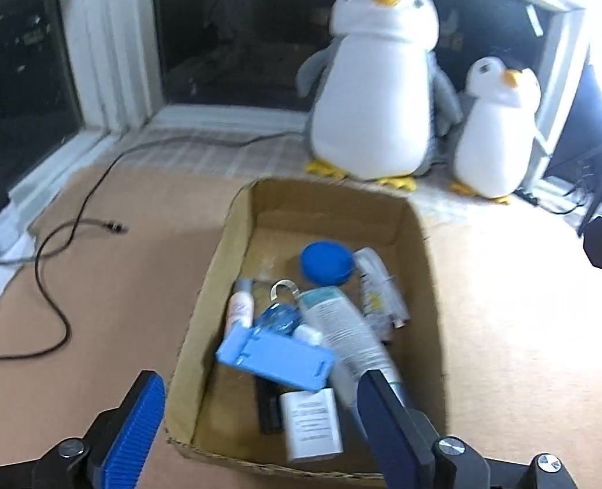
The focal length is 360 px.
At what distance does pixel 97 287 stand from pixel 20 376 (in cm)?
11.9

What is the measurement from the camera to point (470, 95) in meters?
0.42

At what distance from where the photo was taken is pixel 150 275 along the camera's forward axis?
32.5 cm

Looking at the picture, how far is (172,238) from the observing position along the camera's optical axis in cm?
36.6

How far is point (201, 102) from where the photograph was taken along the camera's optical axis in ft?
1.96

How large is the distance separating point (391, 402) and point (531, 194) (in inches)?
22.54

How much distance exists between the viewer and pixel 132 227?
375mm

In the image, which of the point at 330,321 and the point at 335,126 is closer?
the point at 330,321

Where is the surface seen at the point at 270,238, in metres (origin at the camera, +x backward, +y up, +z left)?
(-0.367, 0.007, 0.032)

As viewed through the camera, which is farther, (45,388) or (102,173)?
(102,173)

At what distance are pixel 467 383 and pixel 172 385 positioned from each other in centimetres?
23.6

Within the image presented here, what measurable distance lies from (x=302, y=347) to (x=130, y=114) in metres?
0.53

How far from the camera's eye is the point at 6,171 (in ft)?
1.22

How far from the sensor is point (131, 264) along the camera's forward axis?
335 mm

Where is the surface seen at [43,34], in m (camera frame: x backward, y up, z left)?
(-0.366, 0.335, 0.368)

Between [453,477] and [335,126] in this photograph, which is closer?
[453,477]

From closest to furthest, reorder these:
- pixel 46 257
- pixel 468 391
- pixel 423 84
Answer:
pixel 468 391
pixel 46 257
pixel 423 84

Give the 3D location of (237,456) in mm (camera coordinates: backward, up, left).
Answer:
(-207, -142, 40)

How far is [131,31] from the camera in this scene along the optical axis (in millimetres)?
462

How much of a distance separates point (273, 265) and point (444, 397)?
0.20 metres

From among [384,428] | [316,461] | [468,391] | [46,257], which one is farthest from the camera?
[46,257]

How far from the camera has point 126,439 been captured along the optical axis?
0.230 ft

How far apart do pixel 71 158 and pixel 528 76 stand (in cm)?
67.5
